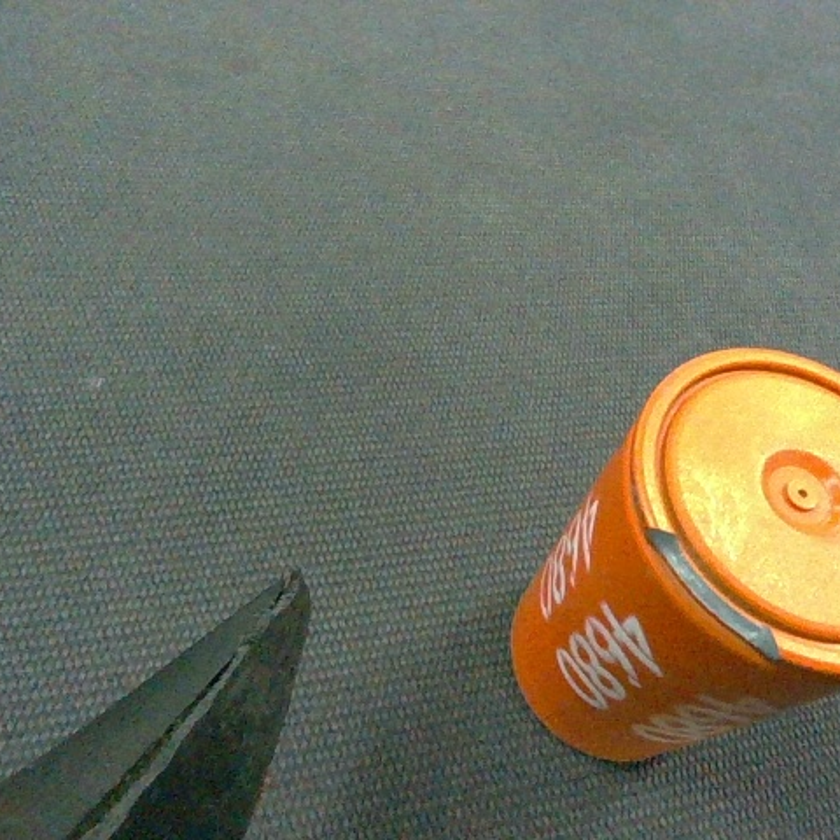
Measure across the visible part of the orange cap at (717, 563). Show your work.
Actual span ≈ 4.5 cm
Opposite edges: (657, 387), (770, 715)
Span in the image = √((770 − 657)² + (715 − 387)²) = 347 px
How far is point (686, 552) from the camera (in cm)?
8.1
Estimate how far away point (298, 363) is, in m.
0.188
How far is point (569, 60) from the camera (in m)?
0.298
